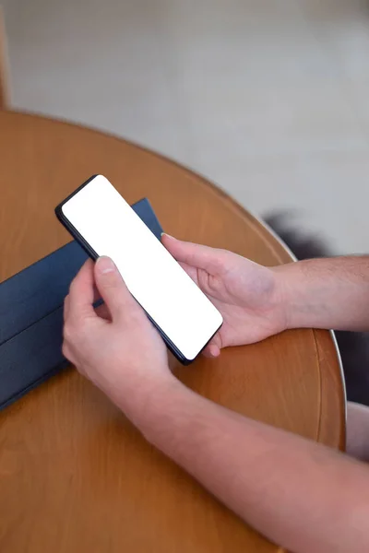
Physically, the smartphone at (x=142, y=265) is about 152 mm in length.
